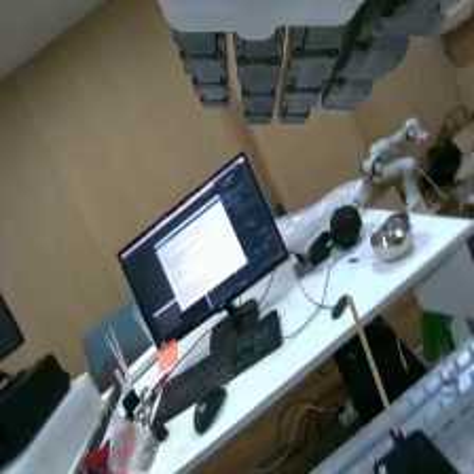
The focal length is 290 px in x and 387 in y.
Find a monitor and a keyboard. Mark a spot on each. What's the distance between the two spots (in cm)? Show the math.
Monitor: at (191, 265), depth ≈ 104.7 cm
Keyboard: at (183, 390), depth ≈ 91.0 cm
Gap across the image ≈ 28.6 cm
Depth gap = 104.7 - 91.0 = 13.7 cm
Total distance = √(gap across the image² + depth gap²) = √(28.6² + 13.7²) = 31.7 cm
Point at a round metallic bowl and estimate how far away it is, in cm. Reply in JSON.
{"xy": [394, 238], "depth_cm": 78.6}
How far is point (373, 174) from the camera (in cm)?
241.7
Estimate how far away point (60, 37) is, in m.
2.434
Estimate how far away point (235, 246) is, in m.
1.030
